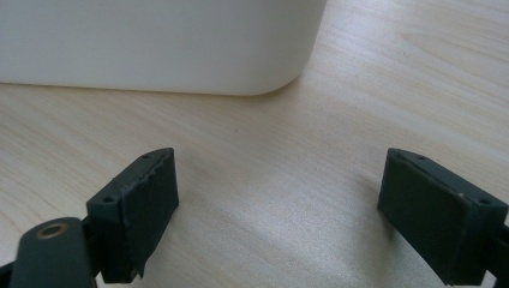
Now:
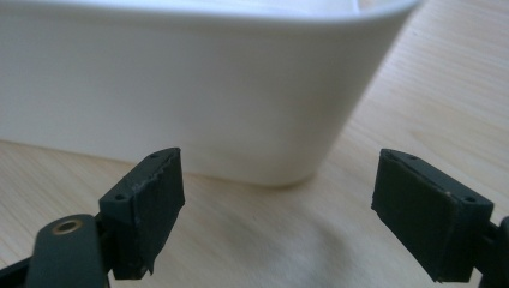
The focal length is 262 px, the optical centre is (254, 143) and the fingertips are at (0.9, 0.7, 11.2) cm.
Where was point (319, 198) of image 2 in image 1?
[305, 105]
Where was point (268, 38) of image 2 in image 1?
out of view
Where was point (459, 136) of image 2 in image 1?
[453, 34]
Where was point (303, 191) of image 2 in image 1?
[286, 100]
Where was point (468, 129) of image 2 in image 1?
[464, 26]
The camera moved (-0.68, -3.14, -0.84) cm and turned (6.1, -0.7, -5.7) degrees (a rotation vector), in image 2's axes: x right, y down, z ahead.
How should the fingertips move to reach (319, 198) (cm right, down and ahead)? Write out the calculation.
Same point in image 1: (305, 105)
Lens distortion: small
Corrected for the turn = (305, 105) rotated by (-6.1, 0.7, 5.7) degrees = (310, 138)
Parallax in y = 138 - 198 = -60 px
Pixels from centre = 138 - 143 = -5 px
Depth = (focal length * move down - pixels from centre * move ahead) / parallax = (262 * (-3.14) - (-5) * (-0.84)) / (-60) = (-822.68 - 4.2) / (-60) = -826.88 / (-60) = 13.8 cm
Right of the camera = (x - centre x) * depth / focal length = (319 - 254) * 13.8 / 262 = 3.4 cm
Down from the camera = (y - centre y) * depth / focal length = (198 - 143) * 13.8 / 262 = 2.9 cm
From the fingertips = (right, down, depth) - fingertips = (3.4, 2.9, 13.8) - (0.9, 0.7, 11.2) = (2.5, 2.2, 2.6) cm
Between the fingers? no
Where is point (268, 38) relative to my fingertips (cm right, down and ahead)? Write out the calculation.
Same point in image 1: out of view, so can't triangulate
Estimated depth ~ 8.2 cm
Right of the camera = (x - centre x) * depth / focal length = (268 - 254) * 8.2 / 262 = 0.4 cm
Down from the camera = (y - centre y) * depth / focal length = (38 - 143) * 8.2 / 262 = -3.3 cm
From the fingertips = (right, down, depth) - fingertips = (0.4, -3.3, 8.2) - (0.9, 0.7, 11.2) = (-0.5, -4.0, -3.0) cm
Between the fingers? no
